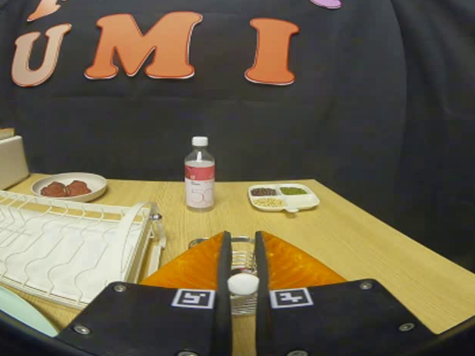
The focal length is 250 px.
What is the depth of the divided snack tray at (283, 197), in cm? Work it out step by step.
Actual size: about 16.5 cm
Opposite edges: (248, 198), (318, 198)
Size in pixels = 318 - 248 = 70 px
Distance from the camera = focal length * actual size / size in pixels = 250 * 16.5 / 70 = 58.9 cm
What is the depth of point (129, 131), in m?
0.70
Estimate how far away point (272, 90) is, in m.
0.73
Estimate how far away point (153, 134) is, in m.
0.71
